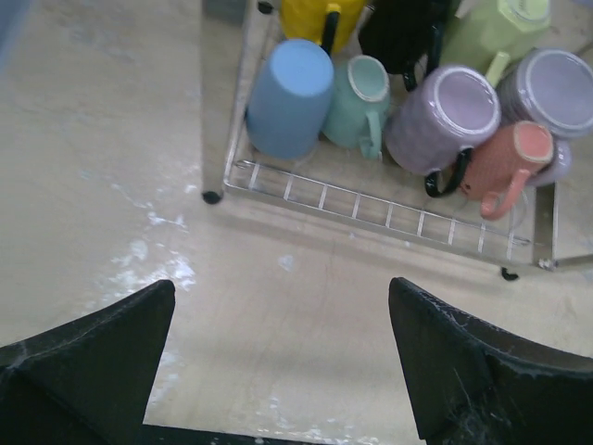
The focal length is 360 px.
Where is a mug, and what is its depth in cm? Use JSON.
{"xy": [291, 95], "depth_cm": 28.3}
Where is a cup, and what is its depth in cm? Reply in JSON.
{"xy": [520, 150], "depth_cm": 33.5}
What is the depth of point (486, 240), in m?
0.467
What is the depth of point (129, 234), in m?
0.375
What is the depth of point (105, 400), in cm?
9.4
